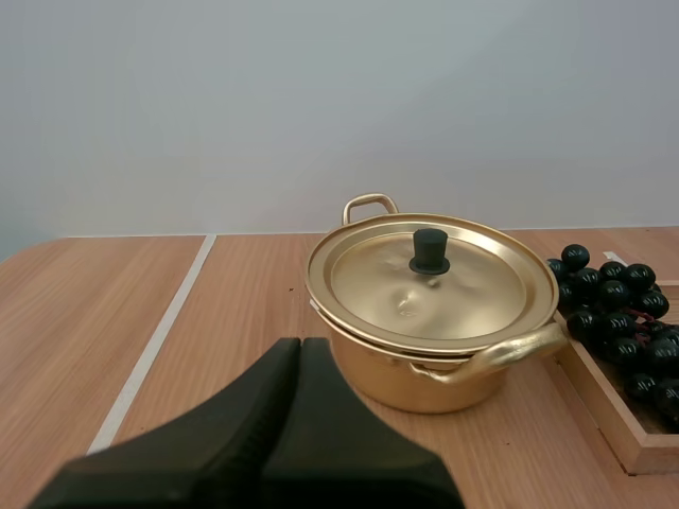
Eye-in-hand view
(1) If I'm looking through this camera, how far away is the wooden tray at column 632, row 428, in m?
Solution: 0.234m, roughly.
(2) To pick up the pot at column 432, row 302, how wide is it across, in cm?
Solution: Approximately 15.8cm.
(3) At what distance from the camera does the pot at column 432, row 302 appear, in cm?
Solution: Its depth is about 25.9cm.
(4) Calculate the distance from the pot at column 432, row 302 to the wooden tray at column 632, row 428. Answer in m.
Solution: ~0.132m
